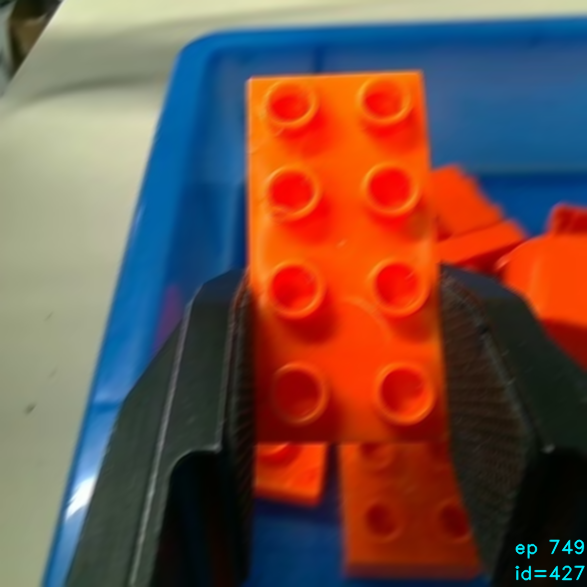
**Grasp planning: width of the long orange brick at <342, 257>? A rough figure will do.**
3 centimeters

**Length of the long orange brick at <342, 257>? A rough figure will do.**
6 centimeters

